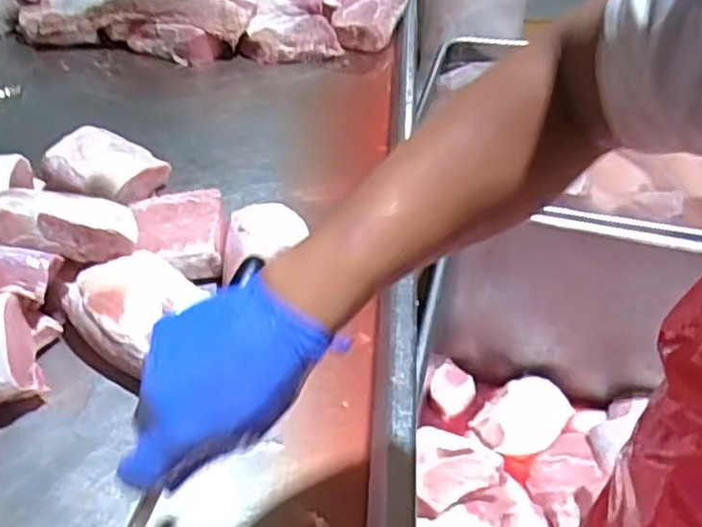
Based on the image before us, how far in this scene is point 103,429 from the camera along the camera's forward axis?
71.7 cm

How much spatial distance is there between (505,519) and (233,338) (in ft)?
3.051

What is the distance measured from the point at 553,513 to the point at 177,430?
972 millimetres

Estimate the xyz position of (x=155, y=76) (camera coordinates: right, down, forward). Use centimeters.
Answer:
(-41.1, -39.3, 147.1)

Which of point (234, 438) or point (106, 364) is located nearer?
point (234, 438)

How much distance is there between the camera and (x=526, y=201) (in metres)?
0.434

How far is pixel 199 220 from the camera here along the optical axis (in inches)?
35.54

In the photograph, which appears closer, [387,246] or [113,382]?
[387,246]

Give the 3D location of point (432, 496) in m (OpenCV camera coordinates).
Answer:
(0.128, 0.374, 1.168)

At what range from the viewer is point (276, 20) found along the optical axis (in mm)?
1465

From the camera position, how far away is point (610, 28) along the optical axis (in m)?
0.355

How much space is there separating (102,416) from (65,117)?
3.267ft

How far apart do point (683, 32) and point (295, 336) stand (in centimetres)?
22.5

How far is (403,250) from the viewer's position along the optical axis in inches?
15.78

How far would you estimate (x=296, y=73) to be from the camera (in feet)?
4.674

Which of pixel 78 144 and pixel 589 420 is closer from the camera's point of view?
pixel 78 144

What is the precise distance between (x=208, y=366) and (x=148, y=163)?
0.704 meters

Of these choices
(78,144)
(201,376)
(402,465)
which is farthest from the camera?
(78,144)

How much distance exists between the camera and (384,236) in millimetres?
399

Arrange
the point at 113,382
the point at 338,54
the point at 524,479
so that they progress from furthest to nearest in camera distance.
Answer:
the point at 338,54
the point at 524,479
the point at 113,382

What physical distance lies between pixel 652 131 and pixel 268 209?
2.003ft

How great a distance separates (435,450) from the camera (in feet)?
4.239

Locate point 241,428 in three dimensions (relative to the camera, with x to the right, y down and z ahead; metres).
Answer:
(-0.060, 0.090, 0.388)
